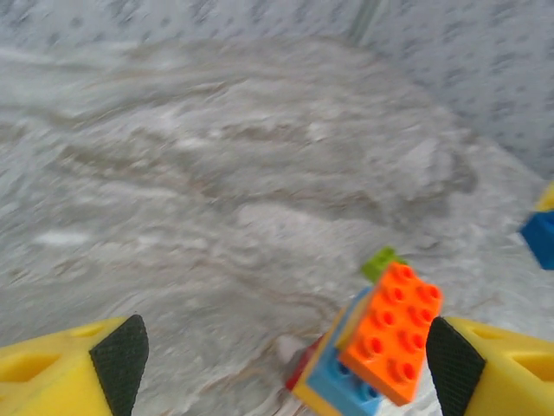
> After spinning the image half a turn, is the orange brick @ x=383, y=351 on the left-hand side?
Yes
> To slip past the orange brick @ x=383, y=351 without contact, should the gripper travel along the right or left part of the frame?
Left
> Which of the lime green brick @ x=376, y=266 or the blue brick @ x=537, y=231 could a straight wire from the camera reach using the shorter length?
The blue brick
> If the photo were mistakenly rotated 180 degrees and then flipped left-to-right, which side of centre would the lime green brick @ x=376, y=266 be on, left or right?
Right
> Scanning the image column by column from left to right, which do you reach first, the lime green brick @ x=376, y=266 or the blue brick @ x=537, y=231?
The lime green brick
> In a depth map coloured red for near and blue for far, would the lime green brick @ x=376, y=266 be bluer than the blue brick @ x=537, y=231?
Yes
